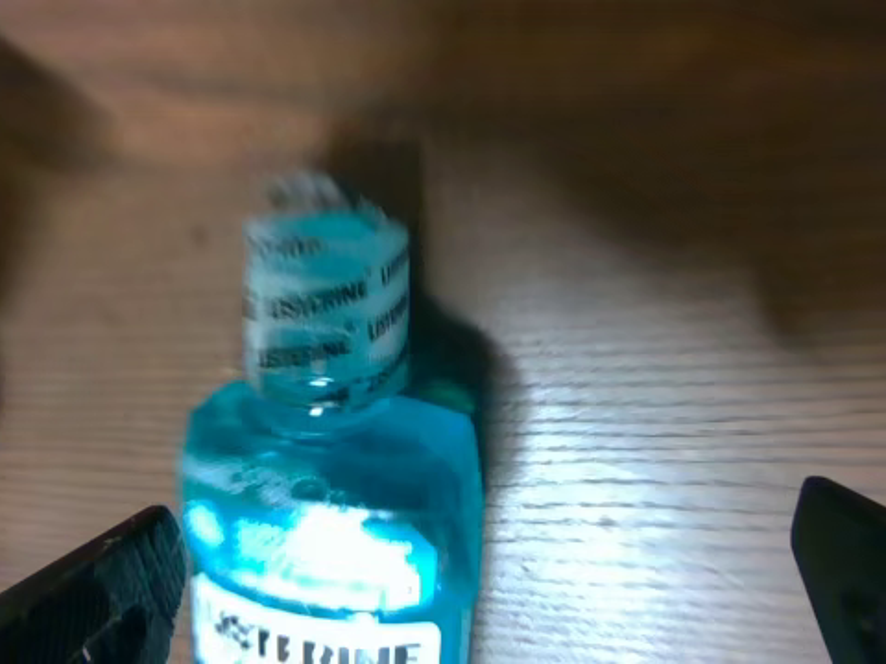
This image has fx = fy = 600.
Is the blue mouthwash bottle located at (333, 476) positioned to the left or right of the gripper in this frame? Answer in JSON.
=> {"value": "left"}
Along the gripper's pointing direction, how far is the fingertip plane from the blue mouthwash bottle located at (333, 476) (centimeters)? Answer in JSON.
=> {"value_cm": 1.5}
